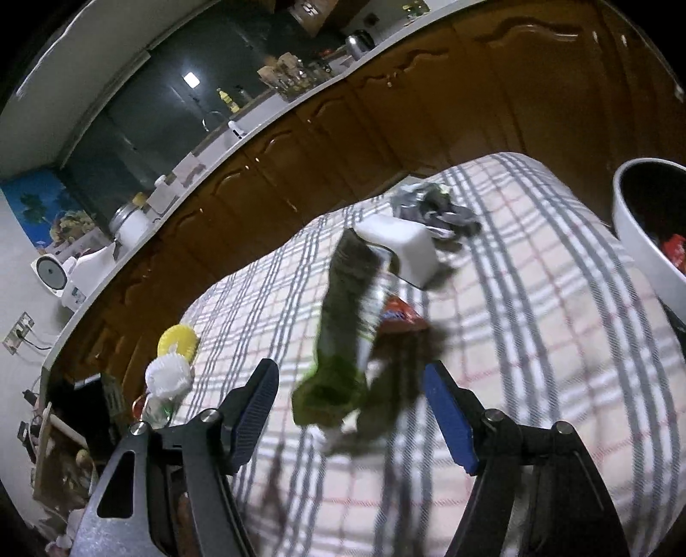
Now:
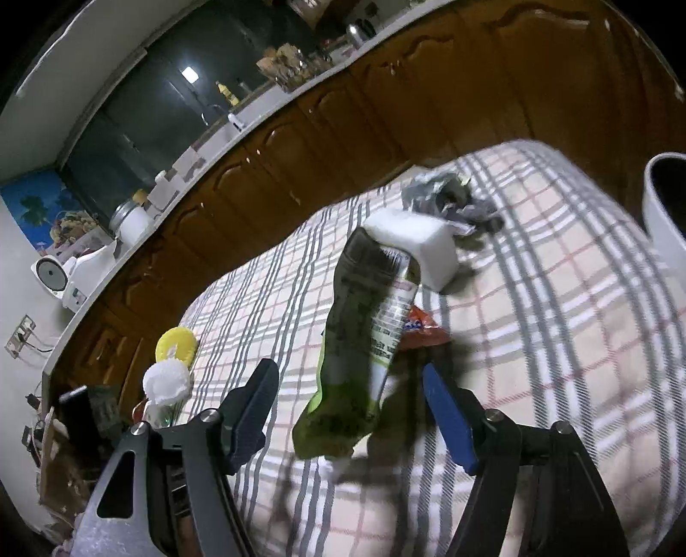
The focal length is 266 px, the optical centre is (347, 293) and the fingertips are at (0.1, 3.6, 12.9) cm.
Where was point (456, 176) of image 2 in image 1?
[437, 186]
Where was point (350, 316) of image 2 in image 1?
[341, 301]
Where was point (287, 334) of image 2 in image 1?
[285, 328]
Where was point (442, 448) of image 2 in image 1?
[422, 420]
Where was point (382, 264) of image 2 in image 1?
[368, 258]
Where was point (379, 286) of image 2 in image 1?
[365, 276]
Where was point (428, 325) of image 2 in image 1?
[410, 315]
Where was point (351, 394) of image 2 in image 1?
[343, 378]
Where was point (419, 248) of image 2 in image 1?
[402, 247]
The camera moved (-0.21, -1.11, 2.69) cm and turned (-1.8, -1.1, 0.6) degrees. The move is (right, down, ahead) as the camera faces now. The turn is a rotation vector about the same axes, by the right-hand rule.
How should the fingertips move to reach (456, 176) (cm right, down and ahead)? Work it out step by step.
Match in image 1: (437, 186)
Lens distortion: too large to triangulate
Depth by eye: about 18.1 cm
Right of the camera: about 8.6 cm
Down from the camera: about -9.2 cm
From the fingertips = (right, down, depth) - fingertips = (8.6, -9.2, 18.1) - (0.1, 3.6, 12.9) = (8.5, -12.8, 5.2) cm
Between the fingers? no
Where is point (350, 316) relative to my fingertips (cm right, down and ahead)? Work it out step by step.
Match in image 1: (341, 301)
Lens distortion: small
Without the rotation = (341, 301) rotated by (1.8, 1.1, -0.6) degrees = (346, 293)
Shift in y = 293 - 316 = -23 px
Pixels from centre = 293 - 293 = 0 px
Depth = (focal length * move down - pixels from centre * move ahead) / shift = (266 * (-1.11) - 0 * 2.69) / (-23) = (-295.26 - 0) / (-23) = -295.26 / (-23) = 12.8 cm
Right of the camera = (x - centre x) * depth / focal length = (350 - 347) * 12.8 / 266 = 0.1 cm
Down from the camera = (y - centre y) * depth / focal length = (316 - 293) * 12.8 / 266 = 1.1 cm
From the fingertips = (right, down, depth) - fingertips = (0.1, 1.1, 12.8) - (0.1, 3.6, 12.9) = (0.0, -2.5, -0.1) cm
Between the fingers? no
